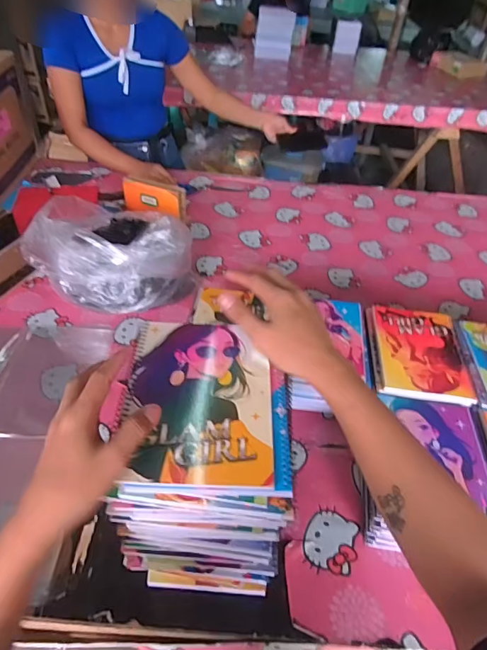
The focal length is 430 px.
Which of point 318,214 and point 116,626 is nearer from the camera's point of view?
point 116,626

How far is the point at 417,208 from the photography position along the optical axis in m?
1.349

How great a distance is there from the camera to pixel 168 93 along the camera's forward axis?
213.3 cm

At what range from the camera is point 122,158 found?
136.3cm

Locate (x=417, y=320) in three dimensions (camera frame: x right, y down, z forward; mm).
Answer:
(325, -9, 805)

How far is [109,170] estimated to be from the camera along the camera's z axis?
4.563 ft

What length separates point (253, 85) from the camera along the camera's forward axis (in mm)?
2267

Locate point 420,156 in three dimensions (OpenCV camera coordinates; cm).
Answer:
(105.6, -100.5, 256.1)

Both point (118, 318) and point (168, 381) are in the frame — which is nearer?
point (168, 381)

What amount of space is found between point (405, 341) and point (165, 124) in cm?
119.8

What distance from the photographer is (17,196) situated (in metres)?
1.228

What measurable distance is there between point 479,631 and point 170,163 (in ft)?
5.073

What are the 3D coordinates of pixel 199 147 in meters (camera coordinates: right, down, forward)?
(-0.264, -1.057, 2.564)

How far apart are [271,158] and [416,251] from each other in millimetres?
1571

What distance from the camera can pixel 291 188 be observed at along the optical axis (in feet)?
4.505

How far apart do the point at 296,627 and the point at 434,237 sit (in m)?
1.050

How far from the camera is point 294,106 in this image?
221.5 cm

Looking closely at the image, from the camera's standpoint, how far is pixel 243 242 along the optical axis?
1128 mm

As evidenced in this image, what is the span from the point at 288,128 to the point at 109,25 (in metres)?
0.601

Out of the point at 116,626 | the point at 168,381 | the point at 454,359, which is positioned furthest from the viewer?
the point at 454,359

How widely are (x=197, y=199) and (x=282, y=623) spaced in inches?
42.94

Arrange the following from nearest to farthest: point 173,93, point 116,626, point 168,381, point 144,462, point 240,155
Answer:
point 144,462 < point 168,381 < point 116,626 < point 173,93 < point 240,155

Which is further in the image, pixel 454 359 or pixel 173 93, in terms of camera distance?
pixel 173 93
